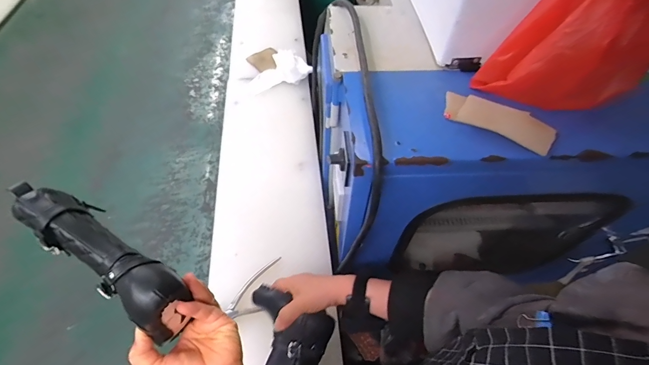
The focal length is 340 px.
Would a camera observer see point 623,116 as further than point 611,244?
No

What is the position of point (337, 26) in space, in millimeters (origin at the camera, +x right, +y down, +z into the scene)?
(23, -286, 622)

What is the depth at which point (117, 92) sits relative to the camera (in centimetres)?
103.9

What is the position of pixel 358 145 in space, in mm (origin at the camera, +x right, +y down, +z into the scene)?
(47, -51, 469)

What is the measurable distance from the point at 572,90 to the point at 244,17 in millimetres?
1180

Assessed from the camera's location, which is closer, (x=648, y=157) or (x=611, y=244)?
(x=648, y=157)

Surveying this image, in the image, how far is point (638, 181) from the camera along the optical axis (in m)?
0.511

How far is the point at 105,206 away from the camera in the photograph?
0.817 metres

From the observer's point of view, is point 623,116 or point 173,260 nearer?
point 623,116

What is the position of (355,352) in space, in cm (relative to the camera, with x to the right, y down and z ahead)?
(7.8, 42.5, 85.0)

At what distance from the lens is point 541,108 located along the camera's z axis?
500mm

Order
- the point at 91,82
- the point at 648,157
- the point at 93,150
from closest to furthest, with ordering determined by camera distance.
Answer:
the point at 648,157 → the point at 93,150 → the point at 91,82

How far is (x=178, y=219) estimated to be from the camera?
31.70 inches

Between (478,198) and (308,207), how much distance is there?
369mm

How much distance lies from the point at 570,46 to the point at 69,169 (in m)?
1.067

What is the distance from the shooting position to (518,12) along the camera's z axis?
596 mm

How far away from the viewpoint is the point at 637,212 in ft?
1.960

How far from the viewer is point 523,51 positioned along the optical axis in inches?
18.18

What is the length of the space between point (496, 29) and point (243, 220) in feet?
2.166

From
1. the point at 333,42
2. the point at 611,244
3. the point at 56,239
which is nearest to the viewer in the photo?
the point at 56,239

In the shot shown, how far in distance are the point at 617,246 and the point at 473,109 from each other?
50.4 cm

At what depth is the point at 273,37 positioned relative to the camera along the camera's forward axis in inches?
46.76

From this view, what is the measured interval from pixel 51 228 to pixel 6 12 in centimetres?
152.4
